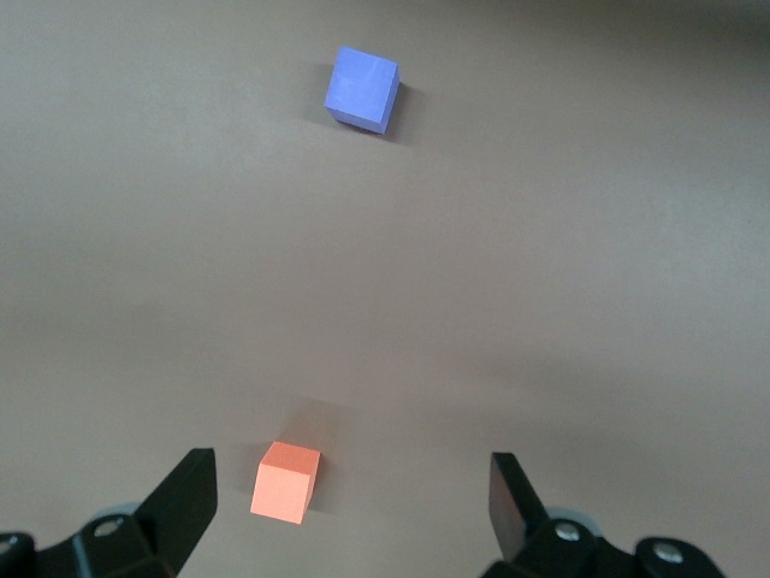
### Is the orange block at <286, 470> located left or right of the gripper in the camera view?
left

### Does the small light sky-blue foam cube at <365, 78> lie more than 960 millimeters away from the gripper's fingertips in a direct line?
nope

### Is the small light sky-blue foam cube at <365, 78> down or up from the orange block at <286, 470> as it appears in the image?
up

